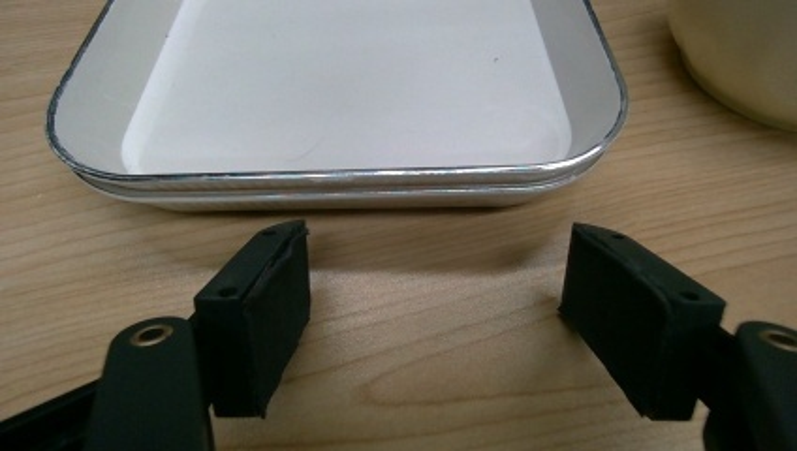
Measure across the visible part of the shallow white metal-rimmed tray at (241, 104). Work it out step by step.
True size ≈ 15.0 cm
Edges: (51, 104), (626, 104)
Size in pixels = 626 − 51 = 575 px
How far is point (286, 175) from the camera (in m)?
0.09
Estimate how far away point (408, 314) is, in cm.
10.4
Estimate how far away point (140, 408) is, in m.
0.05
